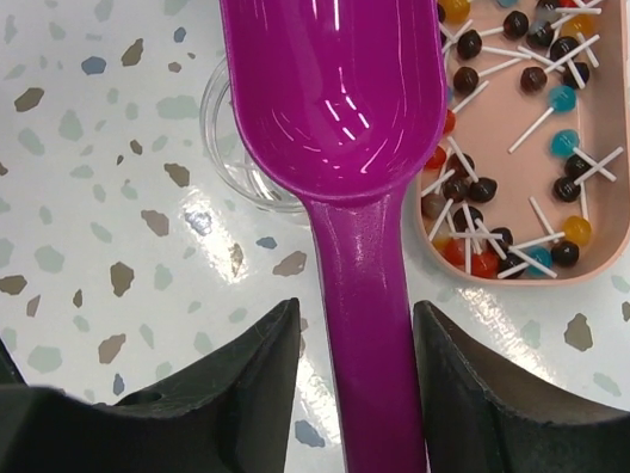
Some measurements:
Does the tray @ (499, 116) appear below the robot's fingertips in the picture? no
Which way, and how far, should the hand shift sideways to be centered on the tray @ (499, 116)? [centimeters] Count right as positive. +7.9
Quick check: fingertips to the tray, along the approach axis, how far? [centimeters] 14.4
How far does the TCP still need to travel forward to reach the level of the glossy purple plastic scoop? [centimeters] 4.7
